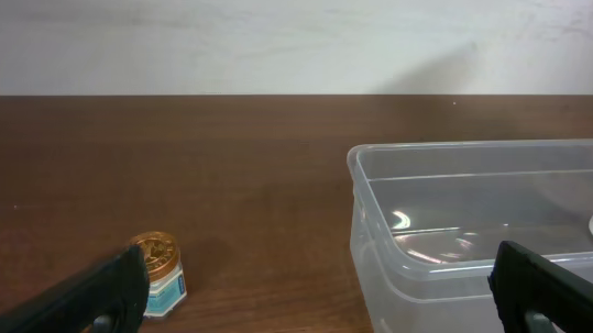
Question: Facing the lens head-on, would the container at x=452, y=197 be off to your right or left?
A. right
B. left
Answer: B.

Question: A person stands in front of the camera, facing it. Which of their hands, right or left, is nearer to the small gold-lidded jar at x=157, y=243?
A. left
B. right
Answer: B.

